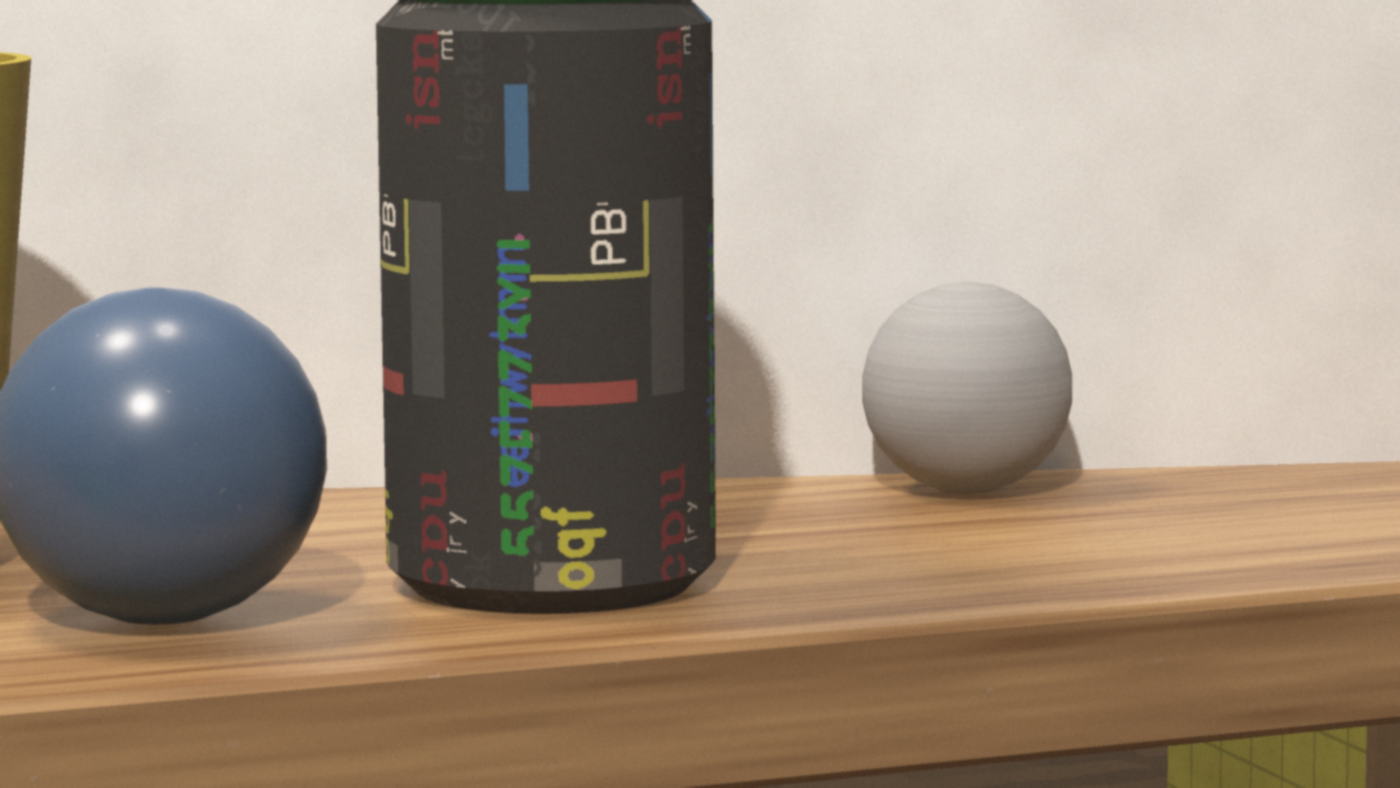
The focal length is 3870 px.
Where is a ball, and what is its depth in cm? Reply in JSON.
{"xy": [967, 387], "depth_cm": 88.1}
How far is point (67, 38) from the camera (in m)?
0.899
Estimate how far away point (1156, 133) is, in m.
0.929
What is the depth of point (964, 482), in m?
0.894
